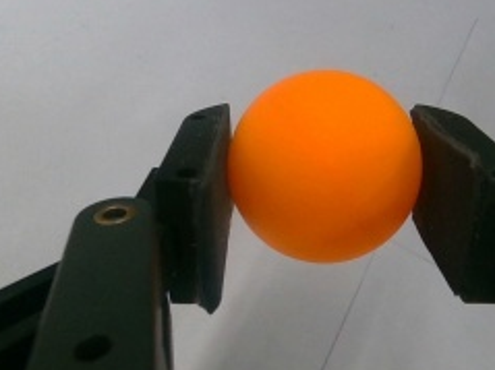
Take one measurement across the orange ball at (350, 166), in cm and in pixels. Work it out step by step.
Physical size ≈ 4.0 cm
Opposite edges: (228, 166), (421, 166)
Size in the image = 421 − 228 = 193 px
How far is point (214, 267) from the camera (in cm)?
8.6
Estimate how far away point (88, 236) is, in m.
0.070
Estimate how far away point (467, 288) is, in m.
0.086
